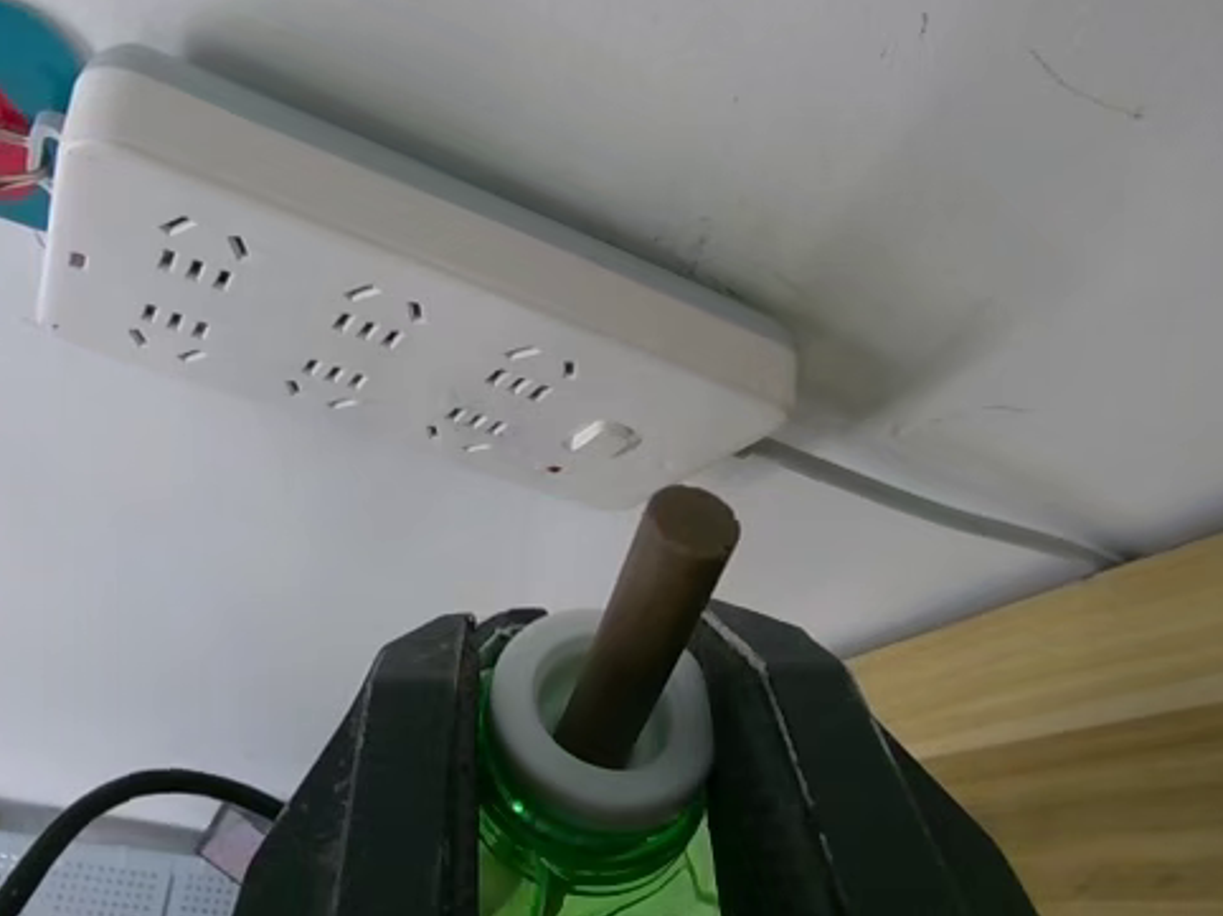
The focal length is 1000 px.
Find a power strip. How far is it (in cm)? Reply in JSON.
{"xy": [249, 249], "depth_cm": 20.5}
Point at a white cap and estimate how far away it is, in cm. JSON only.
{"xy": [638, 795], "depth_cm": 8.0}
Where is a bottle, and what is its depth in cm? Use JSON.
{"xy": [600, 902], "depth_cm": 8.8}
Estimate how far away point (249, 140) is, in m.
0.190
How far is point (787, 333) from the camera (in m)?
0.242
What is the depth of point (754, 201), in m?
0.219
